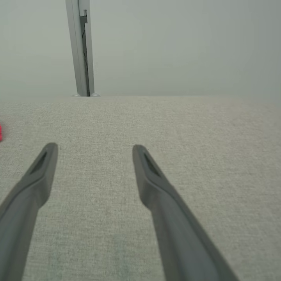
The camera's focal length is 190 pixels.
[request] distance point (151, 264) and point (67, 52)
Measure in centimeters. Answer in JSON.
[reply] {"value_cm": 61.3}
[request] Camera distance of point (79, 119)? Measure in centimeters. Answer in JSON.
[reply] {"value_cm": 29.1}
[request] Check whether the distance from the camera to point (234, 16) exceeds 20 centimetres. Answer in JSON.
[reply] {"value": true}
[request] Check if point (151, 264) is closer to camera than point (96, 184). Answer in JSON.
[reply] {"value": true}
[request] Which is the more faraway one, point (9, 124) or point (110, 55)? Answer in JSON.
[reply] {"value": "point (110, 55)"}
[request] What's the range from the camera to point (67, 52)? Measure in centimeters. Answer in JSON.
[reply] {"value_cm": 56.9}
